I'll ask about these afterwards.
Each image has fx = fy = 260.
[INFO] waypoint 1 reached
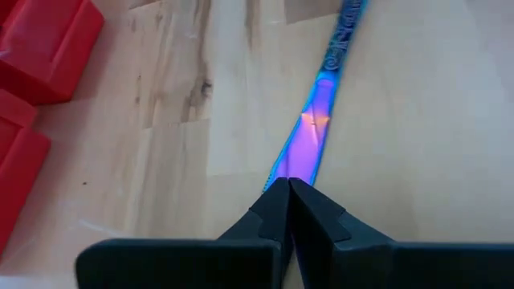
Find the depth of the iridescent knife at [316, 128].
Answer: 11.0 centimetres
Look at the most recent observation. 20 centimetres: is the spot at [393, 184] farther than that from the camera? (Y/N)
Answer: N
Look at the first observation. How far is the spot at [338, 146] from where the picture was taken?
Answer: 10.7 centimetres
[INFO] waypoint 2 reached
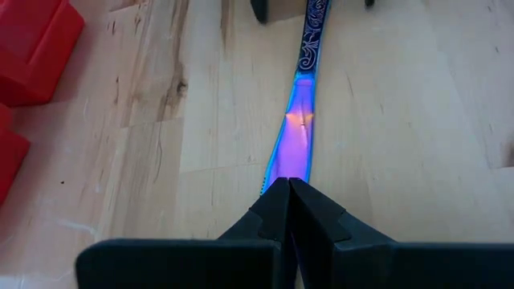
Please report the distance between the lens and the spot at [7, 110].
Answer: 14.8 centimetres
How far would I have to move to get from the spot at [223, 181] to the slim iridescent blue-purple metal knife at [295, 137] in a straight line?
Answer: 3.7 centimetres
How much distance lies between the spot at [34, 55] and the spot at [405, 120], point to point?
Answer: 20.6 centimetres
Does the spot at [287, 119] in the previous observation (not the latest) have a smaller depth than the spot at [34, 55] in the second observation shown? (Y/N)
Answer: Y
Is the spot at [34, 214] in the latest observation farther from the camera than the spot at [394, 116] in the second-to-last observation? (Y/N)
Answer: Y
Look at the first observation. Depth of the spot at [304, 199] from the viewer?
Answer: 8.4 centimetres
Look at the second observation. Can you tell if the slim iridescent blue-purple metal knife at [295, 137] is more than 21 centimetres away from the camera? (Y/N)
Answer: N
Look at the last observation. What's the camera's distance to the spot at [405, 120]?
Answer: 10.1 centimetres
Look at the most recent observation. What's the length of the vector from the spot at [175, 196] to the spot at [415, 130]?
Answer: 10.4 centimetres
